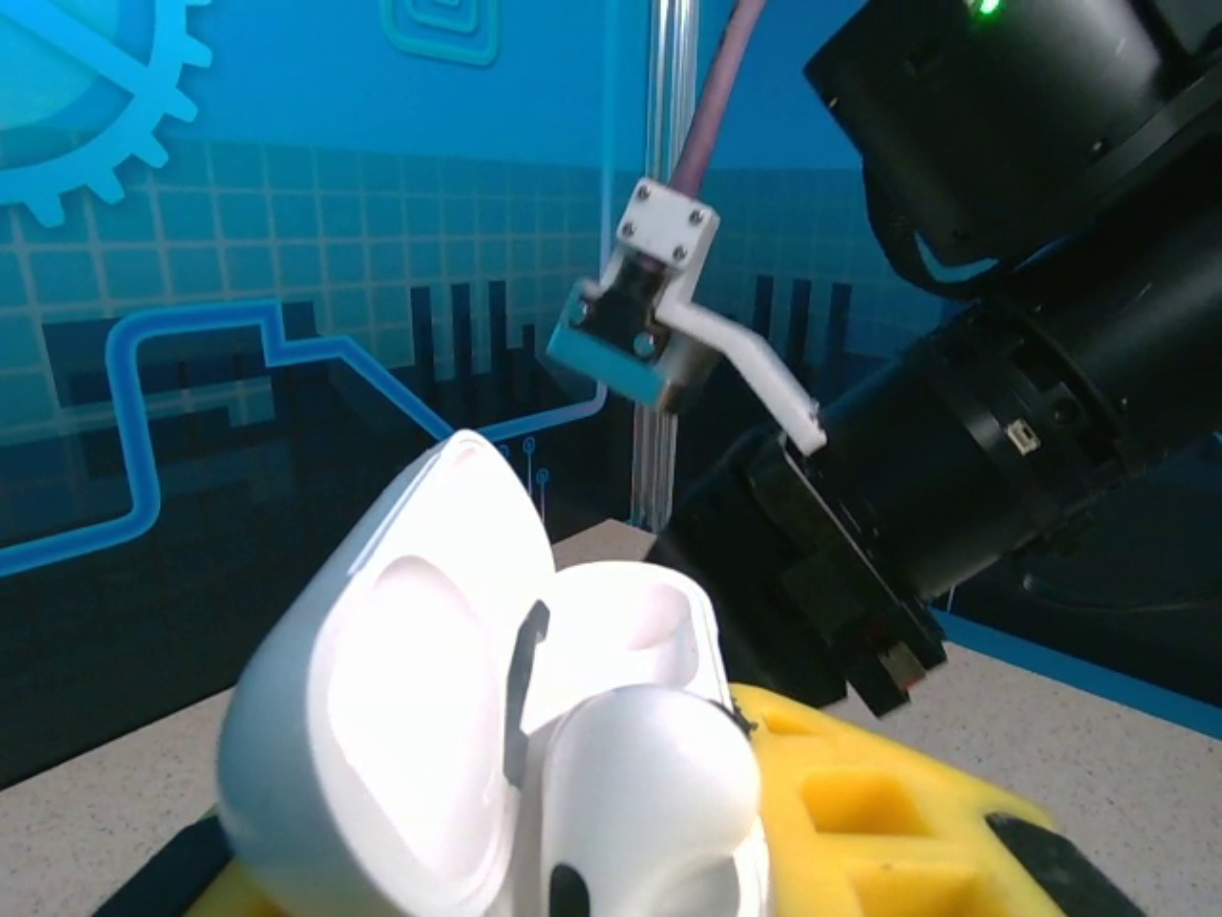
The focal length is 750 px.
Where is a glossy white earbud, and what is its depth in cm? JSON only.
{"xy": [652, 772], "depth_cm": 5.8}
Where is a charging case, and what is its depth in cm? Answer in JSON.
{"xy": [396, 705], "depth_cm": 6.2}
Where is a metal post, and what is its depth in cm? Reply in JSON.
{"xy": [669, 77], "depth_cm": 77.4}
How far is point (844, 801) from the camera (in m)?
0.07
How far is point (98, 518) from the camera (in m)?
0.49
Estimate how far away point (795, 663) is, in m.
0.18
